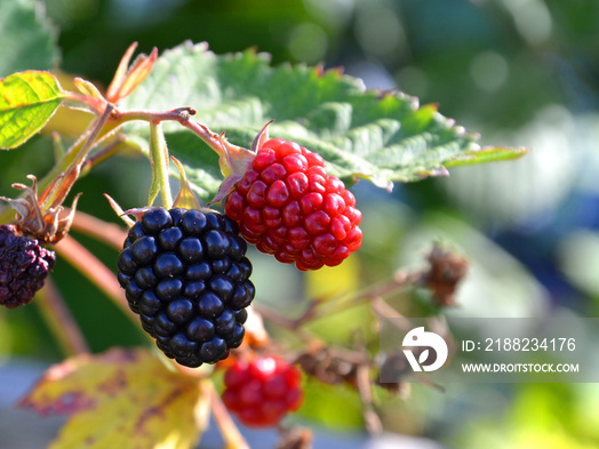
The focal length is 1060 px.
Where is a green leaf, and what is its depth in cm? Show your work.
Location: (301, 118)
Opposite edges: (136, 90), (524, 152)
Span in pixels = sqrt((524 - 136)^2 + (152 - 90)^2) = 393 px
True span: about 6.9 cm
Depth = focal length * true span / span in pixels = 1060 * 6.9 / 393 = 18.6 cm
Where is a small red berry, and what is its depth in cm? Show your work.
Location: (295, 208)
Opposite edges: (249, 168), (349, 254)
Span in pixels = sqrt((349 - 249)^2 + (254 - 168)^2) = 132 px
True span: about 1.9 cm
Depth = focal length * true span / span in pixels = 1060 * 1.9 / 132 = 15.3 cm
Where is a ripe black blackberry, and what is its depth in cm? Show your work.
Location: (188, 282)
Opposite edges: (162, 208), (214, 362)
Span in pixels = sqrt((214 - 162)^2 + (362 - 208)^2) = 163 px
True span: about 2.3 cm
Depth = focal length * true span / span in pixels = 1060 * 2.3 / 163 = 15.0 cm
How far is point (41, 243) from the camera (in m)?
0.158
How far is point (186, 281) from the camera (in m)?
0.152
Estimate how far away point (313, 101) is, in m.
0.190
